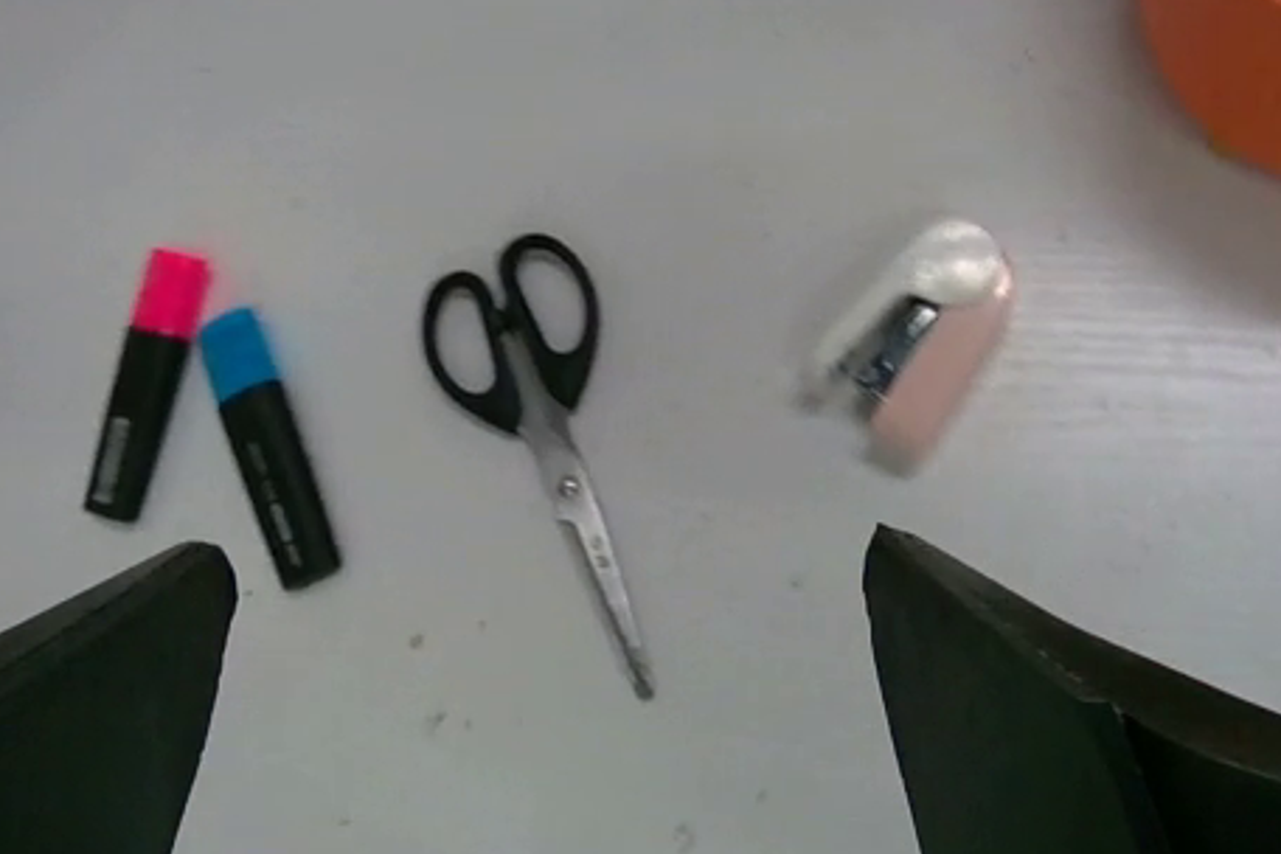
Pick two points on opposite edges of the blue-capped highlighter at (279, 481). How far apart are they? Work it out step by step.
Actual span ≈ 10.6 cm
Edges: (222, 313), (314, 581)
Span in pixels = √((314 − 222)² + (581 − 313)²) = 283 px
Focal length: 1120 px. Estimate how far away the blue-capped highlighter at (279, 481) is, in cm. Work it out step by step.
Distance from the camera = focal length × actual span / span in pixels = 1120 × 10.6 / 283 = 42.0 cm
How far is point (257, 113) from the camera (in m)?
0.440
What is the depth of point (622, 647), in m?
0.350
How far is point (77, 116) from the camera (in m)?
0.473
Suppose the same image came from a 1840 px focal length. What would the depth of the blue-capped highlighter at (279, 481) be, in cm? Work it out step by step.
Distance from the camera = focal length × actual span / span in pixels = 1840 × 10.6 / 283 = 68.9 cm
